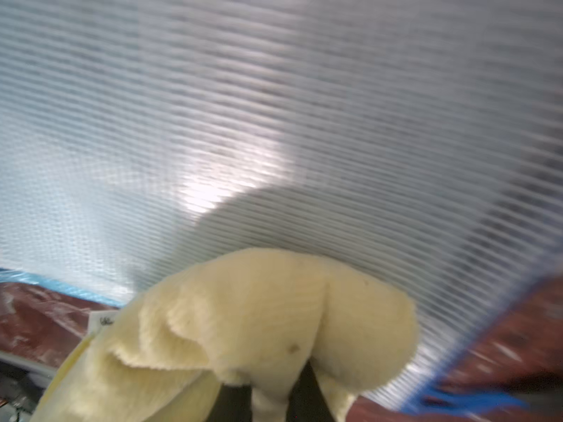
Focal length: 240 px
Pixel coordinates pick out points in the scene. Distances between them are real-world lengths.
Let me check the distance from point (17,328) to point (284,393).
roughly 0.270 m

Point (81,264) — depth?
roughly 0.125 m

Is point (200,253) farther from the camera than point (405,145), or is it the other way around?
point (200,253)

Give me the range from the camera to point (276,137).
roughly 0.072 m

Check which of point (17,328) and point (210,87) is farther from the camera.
point (17,328)

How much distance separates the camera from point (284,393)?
roughly 0.068 m

